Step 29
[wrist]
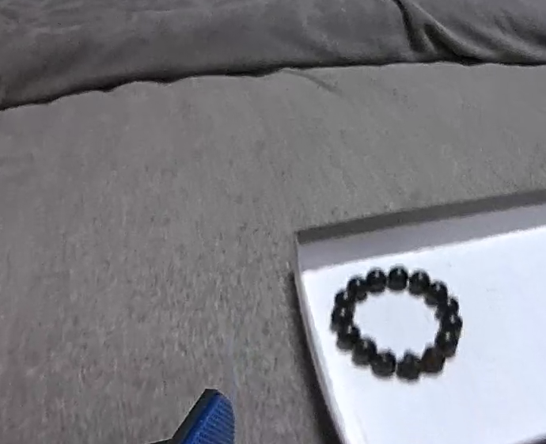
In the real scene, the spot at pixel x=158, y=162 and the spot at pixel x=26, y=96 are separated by 38.0 cm, point to point.
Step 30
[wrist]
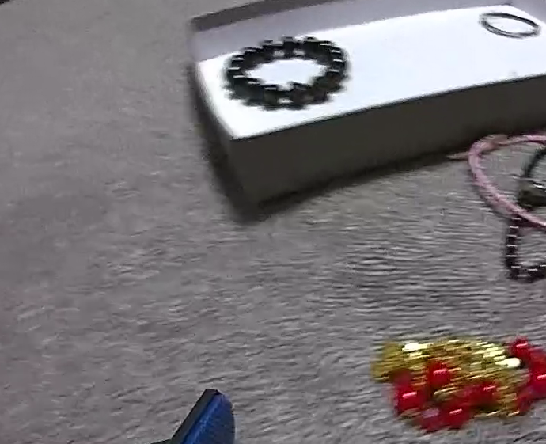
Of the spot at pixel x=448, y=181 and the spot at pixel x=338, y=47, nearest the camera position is the spot at pixel x=448, y=181.
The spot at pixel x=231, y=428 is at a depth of 11.8 cm.
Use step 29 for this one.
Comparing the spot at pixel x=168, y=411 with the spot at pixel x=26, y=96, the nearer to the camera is the spot at pixel x=168, y=411.
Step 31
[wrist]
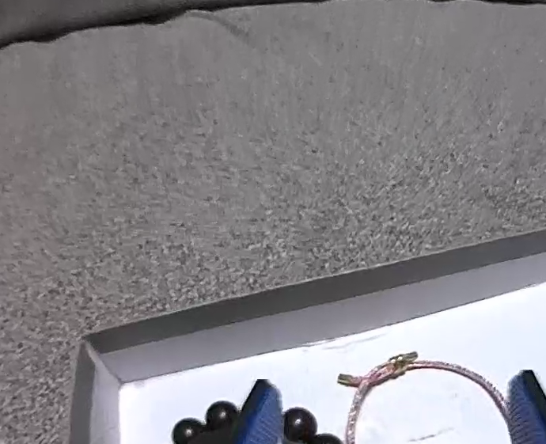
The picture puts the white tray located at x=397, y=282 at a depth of 19.0 cm.
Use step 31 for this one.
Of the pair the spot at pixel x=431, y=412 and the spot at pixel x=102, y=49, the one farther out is the spot at pixel x=102, y=49.
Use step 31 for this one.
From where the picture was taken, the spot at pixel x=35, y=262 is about 25.6 cm away.
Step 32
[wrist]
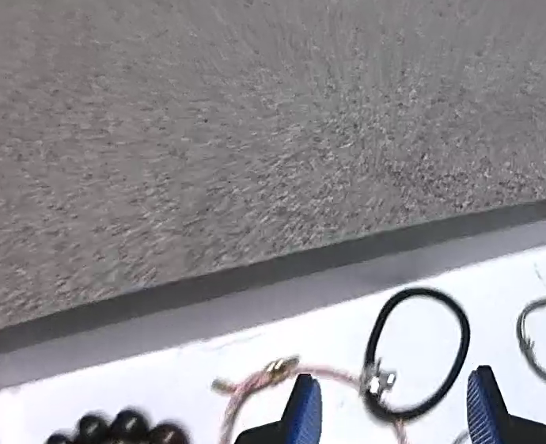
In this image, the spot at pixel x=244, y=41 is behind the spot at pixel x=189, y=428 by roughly 17.6 cm.
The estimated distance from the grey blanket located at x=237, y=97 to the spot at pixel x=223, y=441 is 19.9 cm.
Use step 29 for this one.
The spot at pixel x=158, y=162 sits 49.9 cm from the camera.
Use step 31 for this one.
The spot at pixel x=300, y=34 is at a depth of 44.2 cm.
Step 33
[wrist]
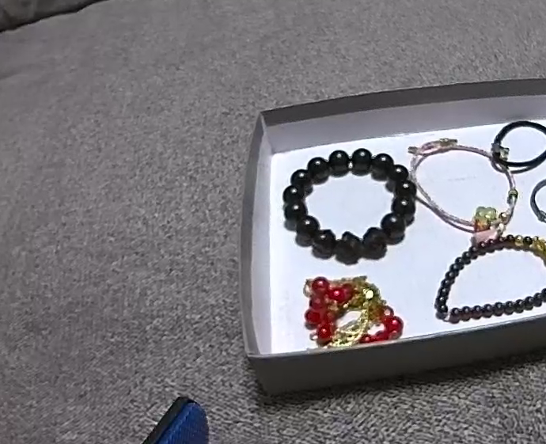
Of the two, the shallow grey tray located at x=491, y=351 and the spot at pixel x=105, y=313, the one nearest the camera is the shallow grey tray located at x=491, y=351.
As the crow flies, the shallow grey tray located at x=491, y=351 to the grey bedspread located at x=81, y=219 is 28.2 cm.
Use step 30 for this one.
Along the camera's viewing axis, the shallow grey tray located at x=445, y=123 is 21.6 cm out.
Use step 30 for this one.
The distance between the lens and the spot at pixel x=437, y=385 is 13.3 cm.
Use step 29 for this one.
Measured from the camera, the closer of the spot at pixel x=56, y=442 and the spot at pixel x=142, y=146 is the spot at pixel x=56, y=442.
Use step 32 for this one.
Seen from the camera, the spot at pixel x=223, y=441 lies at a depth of 16.0 cm.
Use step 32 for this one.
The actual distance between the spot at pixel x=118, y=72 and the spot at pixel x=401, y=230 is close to 23.0 cm.
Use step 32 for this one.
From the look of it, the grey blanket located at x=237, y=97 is 29.1 cm from the camera.
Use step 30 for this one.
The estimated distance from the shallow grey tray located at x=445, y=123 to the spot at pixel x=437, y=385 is 13.1 cm.
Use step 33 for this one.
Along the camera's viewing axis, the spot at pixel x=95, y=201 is 34.7 cm out.
